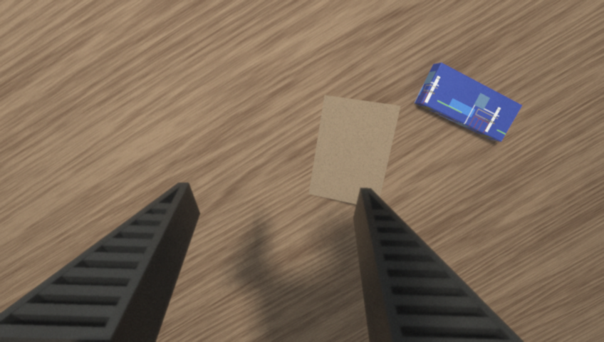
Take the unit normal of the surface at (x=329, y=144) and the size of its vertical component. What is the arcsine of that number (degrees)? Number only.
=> 70
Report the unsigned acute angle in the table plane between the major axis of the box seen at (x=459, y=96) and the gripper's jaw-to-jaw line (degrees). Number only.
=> 21
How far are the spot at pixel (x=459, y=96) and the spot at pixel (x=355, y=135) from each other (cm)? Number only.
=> 8.7
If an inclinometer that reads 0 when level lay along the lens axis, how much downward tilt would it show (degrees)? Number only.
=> 74
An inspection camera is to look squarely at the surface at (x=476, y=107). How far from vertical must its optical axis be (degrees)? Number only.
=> 0
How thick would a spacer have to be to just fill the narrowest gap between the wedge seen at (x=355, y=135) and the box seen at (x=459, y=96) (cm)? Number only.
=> 2.0
